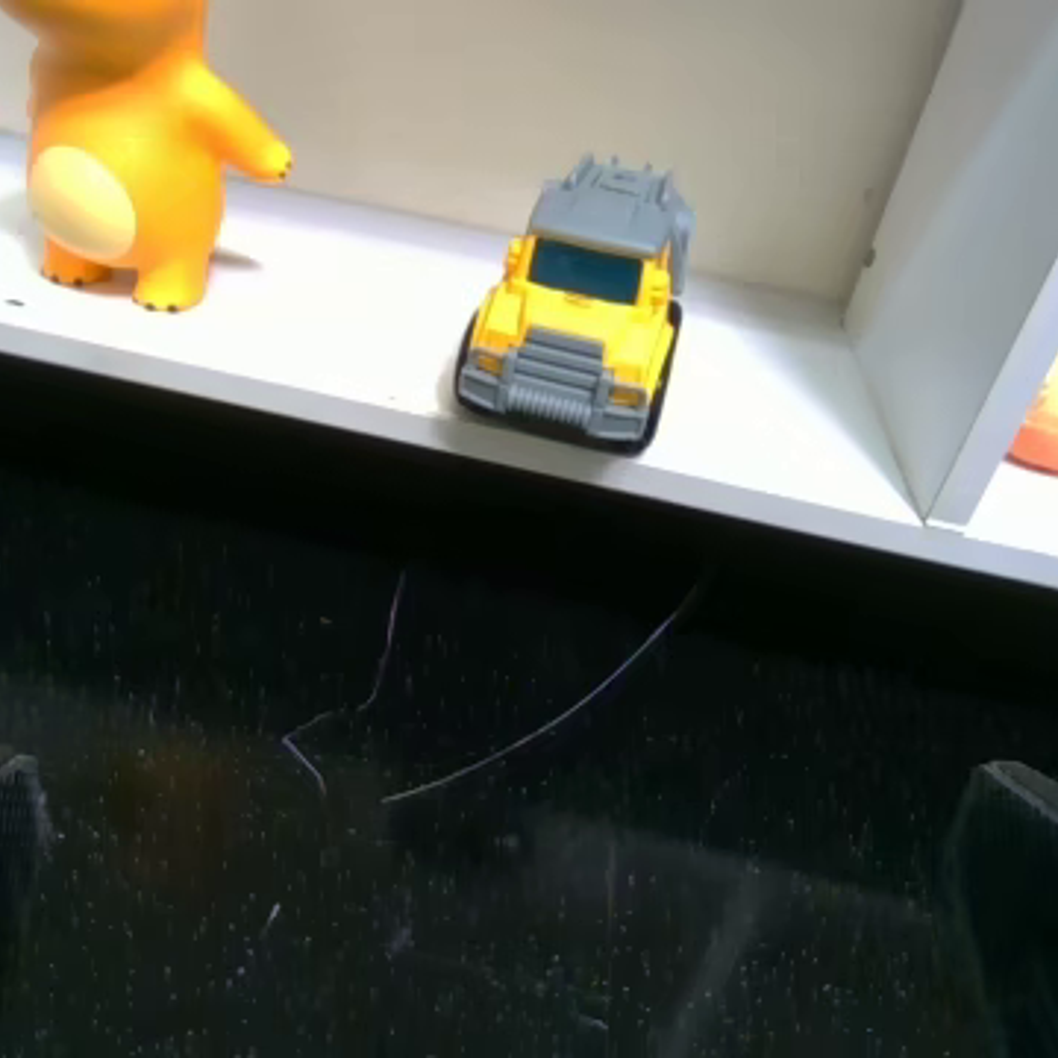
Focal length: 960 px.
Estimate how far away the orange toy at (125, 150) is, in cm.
31.9
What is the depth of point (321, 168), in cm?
45.8
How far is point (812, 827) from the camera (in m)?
0.311
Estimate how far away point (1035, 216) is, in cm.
25.6
